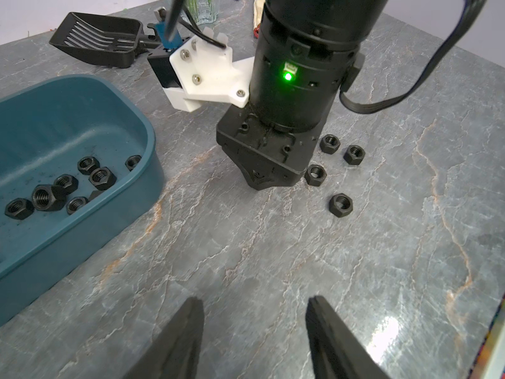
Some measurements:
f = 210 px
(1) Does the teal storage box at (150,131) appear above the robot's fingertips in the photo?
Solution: yes
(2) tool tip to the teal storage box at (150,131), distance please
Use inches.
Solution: 6.3 inches
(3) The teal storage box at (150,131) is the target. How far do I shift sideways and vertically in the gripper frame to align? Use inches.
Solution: 3.5 inches to the left and 1.7 inches up
